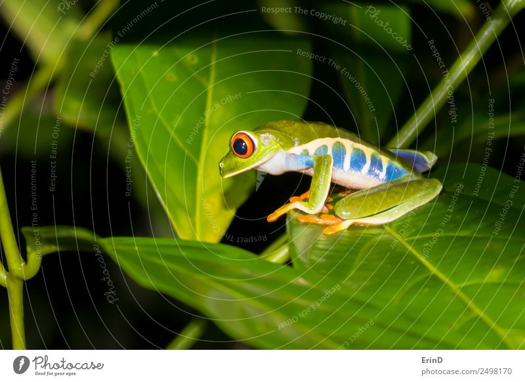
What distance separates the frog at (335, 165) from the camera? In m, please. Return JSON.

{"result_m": 0.196}

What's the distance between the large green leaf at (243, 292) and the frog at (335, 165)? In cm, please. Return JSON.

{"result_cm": 5.0}

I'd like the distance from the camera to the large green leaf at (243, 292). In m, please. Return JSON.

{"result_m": 0.162}

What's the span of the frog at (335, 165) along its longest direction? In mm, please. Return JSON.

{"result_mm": 53}

